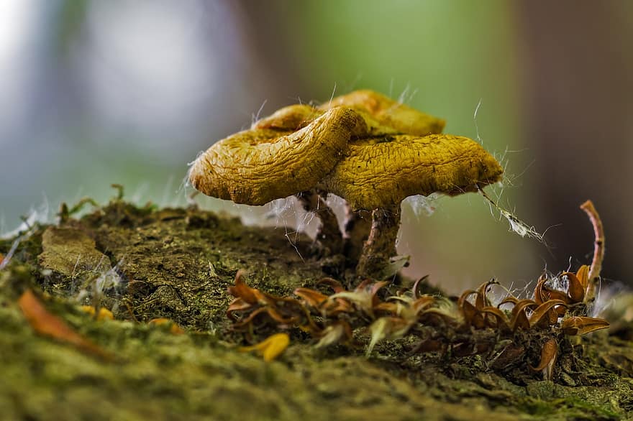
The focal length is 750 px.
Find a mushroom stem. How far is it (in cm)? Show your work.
Location: (379, 244)
Endpoints: (368, 277), (390, 210)
Apparent size = sqrt((390 - 368)^2 + (277 - 210)^2) = 71 px
True size ≈ 1.2 cm
Depth = focal length * true size / apparent size = 750 * 1.2 / 71 = 12.7 cm
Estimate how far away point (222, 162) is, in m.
0.12
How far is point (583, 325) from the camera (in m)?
0.12
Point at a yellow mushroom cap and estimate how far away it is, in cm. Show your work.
Location: (410, 169)
Endpoints: (322, 180), (496, 160)
Apparent size = sqrt((496 - 322)^2 + (180 - 160)^2) = 175 px
True size ≈ 2.6 cm
Depth = focal length * true size / apparent size = 750 * 2.6 / 175 = 11.1 cm
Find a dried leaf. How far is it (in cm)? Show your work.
Location: (55, 325)
Endpoints: (18, 299), (108, 359)
Apparent size = sqrt((108 - 18)^2 + (359 - 299)^2) = 108 px
True size ≈ 1.2 cm
Depth = focal length * true size / apparent size = 750 * 1.2 / 108 = 8.3 cm
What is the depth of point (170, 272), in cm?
12.6
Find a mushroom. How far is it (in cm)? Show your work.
Location: (347, 164)
Endpoints: (196, 159), (500, 166)
Apparent size = sqrt((500 - 196)^2 + (166 - 159)^2) = 304 px
True size ≈ 4.6 cm
Depth = focal length * true size / apparent size = 750 * 4.6 / 304 = 11.3 cm
